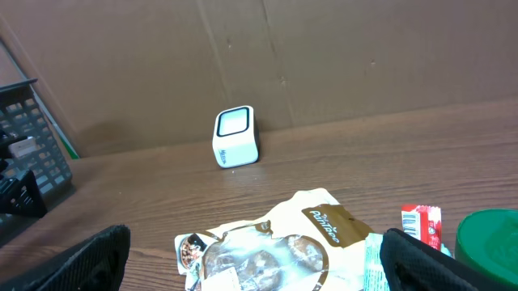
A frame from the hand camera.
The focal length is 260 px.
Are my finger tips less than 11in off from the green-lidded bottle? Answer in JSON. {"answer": true}
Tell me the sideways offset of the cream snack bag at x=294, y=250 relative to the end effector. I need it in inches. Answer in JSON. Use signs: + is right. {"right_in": 1.6}
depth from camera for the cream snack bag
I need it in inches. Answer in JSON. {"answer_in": 11.3}
